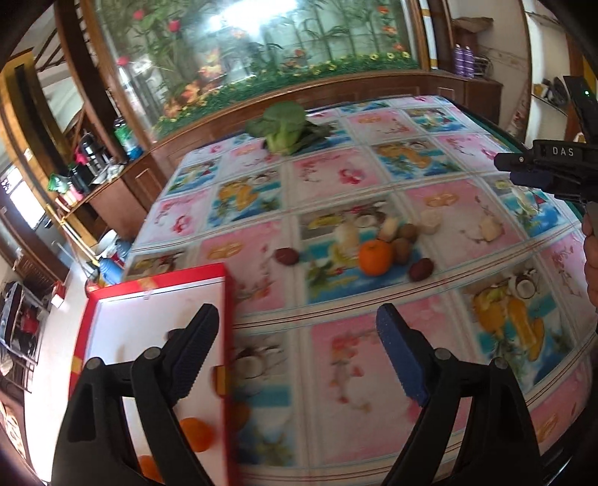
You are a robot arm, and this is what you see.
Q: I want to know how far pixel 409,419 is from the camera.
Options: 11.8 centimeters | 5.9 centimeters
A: 11.8 centimeters
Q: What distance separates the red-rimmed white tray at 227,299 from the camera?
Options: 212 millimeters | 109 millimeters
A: 212 millimeters
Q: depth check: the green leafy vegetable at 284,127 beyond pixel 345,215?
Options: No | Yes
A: Yes
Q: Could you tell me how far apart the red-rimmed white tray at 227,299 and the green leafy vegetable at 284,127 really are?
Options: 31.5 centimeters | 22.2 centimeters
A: 31.5 centimeters
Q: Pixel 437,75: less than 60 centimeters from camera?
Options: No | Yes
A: No
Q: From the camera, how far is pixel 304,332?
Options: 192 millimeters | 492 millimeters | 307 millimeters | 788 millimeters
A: 192 millimeters
